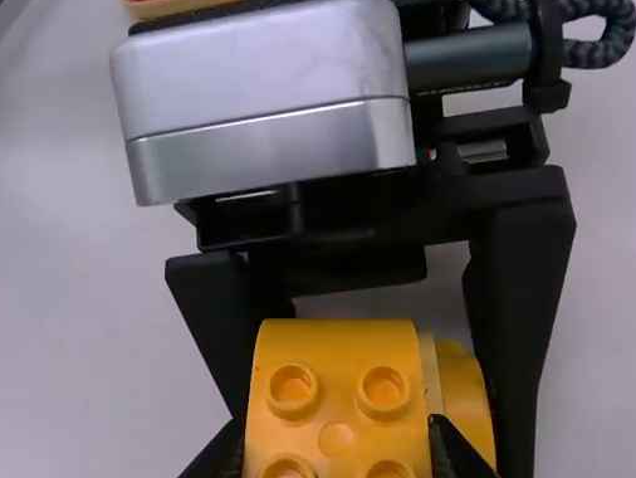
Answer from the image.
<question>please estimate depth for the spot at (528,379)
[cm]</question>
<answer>11.7 cm</answer>
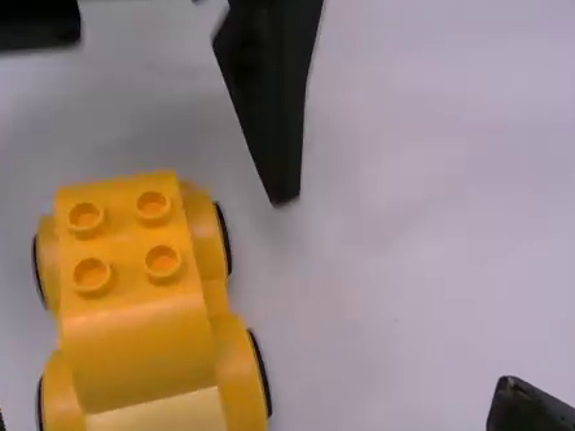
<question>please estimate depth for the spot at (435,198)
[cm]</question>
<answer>21.4 cm</answer>
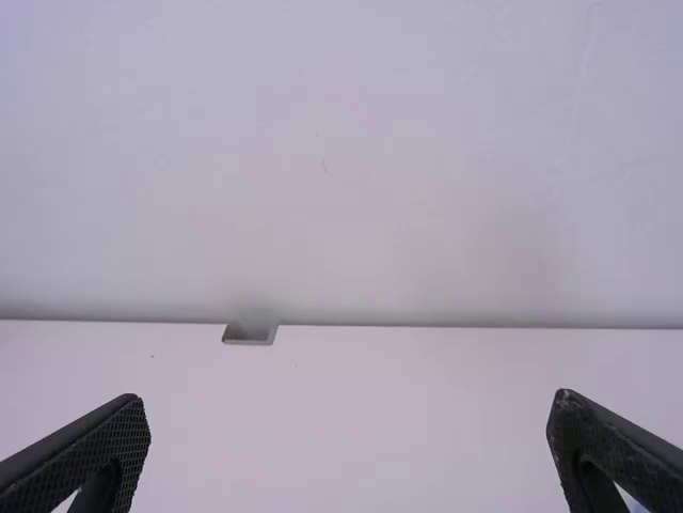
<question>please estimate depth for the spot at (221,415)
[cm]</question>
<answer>42.7 cm</answer>
